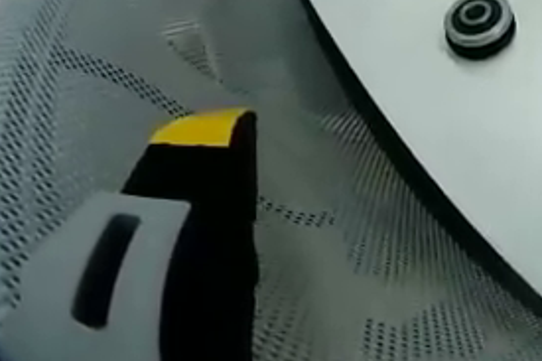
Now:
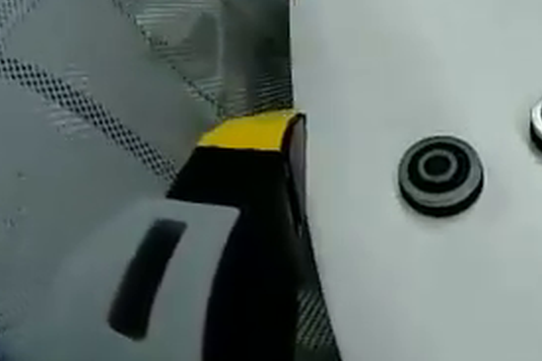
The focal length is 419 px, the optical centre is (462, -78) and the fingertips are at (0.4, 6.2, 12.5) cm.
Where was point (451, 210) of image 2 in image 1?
[494, 48]
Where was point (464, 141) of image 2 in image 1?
out of view
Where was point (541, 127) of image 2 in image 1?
out of view
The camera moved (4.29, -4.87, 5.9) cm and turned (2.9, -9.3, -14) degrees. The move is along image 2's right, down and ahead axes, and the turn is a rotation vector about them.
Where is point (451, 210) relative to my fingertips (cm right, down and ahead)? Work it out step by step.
Same point in image 1: (494, 48)
Lens distortion: too large to triangulate
Depth by eye ≈ 16.6 cm
Right of the camera ≈ -0.5 cm
Down from the camera ≈ 13.7 cm
From the fingertips = (right, down, depth) − fingertips = (-0.5, 13.7, 16.6) − (0.4, 6.2, 12.5) = (-0.9, 7.5, 4.1) cm
Is that point where the fingertips would close? no
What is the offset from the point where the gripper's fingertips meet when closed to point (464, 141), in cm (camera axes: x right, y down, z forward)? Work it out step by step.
Same point in image 1: out of view, so can't triangulate
Depth by eye ≈ 19.3 cm
Right of the camera ≈ 0.1 cm
Down from the camera ≈ 11.1 cm
From the fingertips = (right, down, depth) − fingertips = (0.1, 11.1, 19.3) − (0.4, 6.2, 12.5) = (-0.3, 4.9, 6.8) cm
Is that point where the fingertips would close? no
